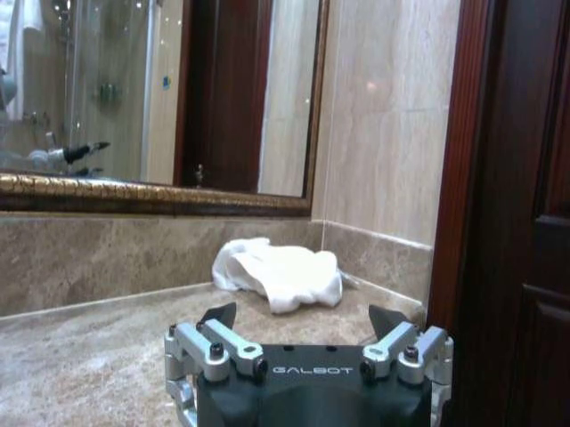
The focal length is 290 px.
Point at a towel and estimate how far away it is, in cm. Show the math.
Position in the image: (296, 276)
Edge pixels: (213, 263), (341, 291)
Size in the image = √((341 − 213)² + (291 − 263)²) = 131 px
True size ≈ 31.9 cm
Distance from the camera = focal length × true size ÷ size in the image = 290 × 31.9 ÷ 131 = 70.6 cm
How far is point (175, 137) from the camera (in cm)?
179.2
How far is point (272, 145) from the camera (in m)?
1.23
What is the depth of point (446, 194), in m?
0.76
